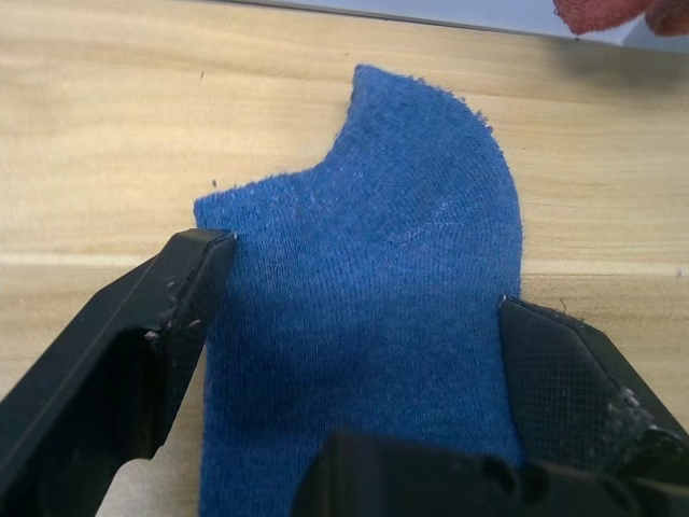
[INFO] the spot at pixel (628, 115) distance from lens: 0.146m
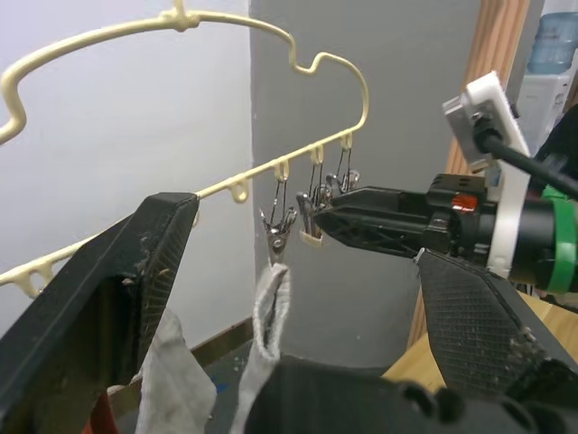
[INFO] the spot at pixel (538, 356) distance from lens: 0.062m
